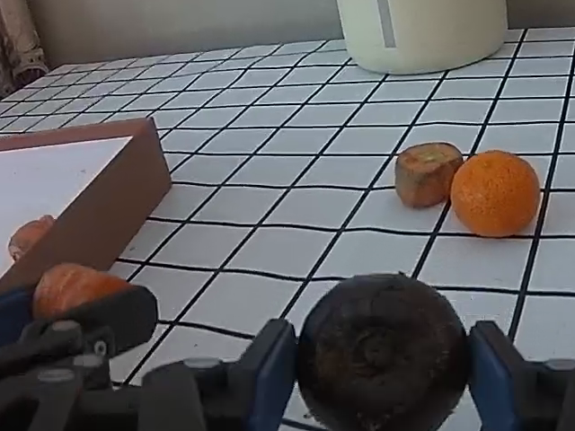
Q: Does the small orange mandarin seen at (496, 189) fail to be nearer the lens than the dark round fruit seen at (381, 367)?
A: yes
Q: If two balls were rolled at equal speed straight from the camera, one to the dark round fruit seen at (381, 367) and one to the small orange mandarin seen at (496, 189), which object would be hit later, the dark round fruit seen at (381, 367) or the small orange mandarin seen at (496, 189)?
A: the small orange mandarin
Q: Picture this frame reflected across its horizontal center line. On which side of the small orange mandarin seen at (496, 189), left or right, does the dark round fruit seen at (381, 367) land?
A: left
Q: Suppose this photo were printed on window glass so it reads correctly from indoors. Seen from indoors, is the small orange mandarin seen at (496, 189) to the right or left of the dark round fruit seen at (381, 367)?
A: right
